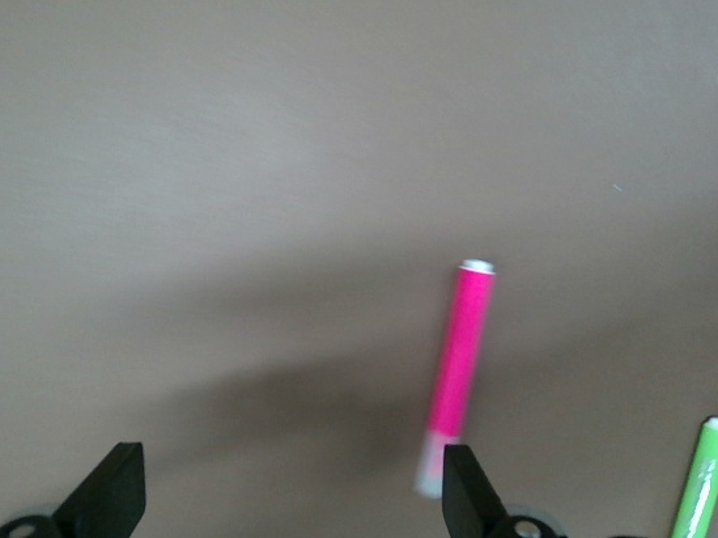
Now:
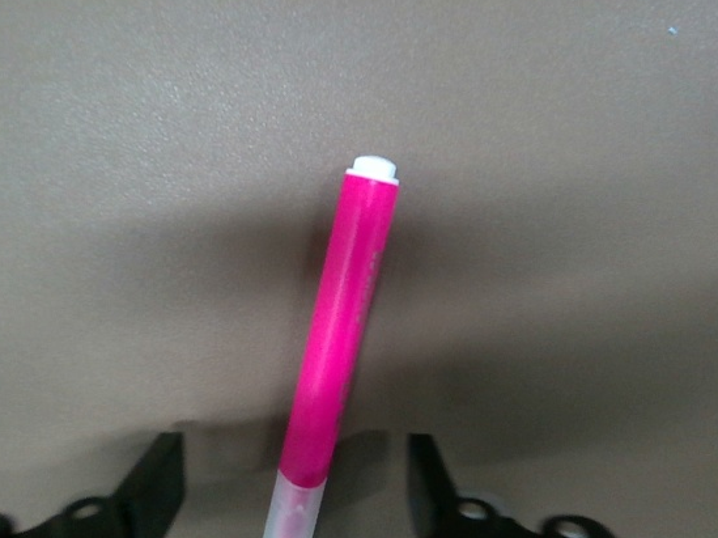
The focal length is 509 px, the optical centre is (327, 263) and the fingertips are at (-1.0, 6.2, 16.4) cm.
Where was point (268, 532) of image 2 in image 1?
[424, 461]
